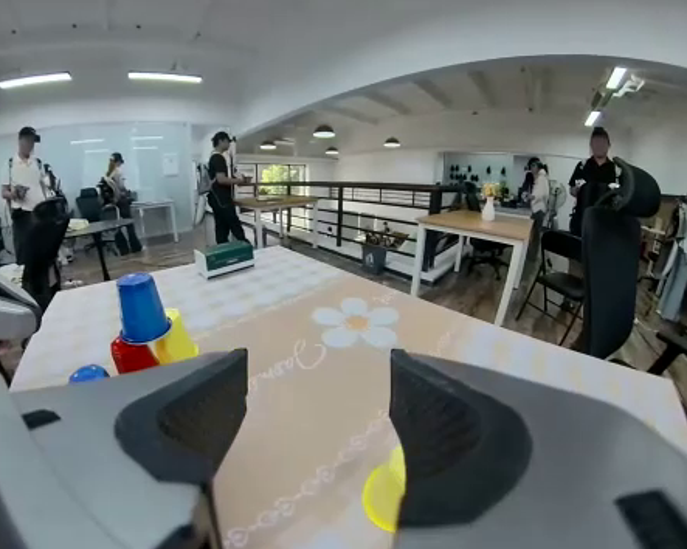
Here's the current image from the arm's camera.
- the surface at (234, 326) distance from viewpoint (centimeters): 42.2
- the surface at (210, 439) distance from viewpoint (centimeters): 6.7
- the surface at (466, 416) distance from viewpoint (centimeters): 5.7
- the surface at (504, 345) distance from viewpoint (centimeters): 39.0
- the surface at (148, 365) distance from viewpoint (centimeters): 24.1
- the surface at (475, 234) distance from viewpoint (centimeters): 147.9
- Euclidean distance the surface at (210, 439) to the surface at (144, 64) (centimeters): 514.0
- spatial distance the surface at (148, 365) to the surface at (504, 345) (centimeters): 56.2
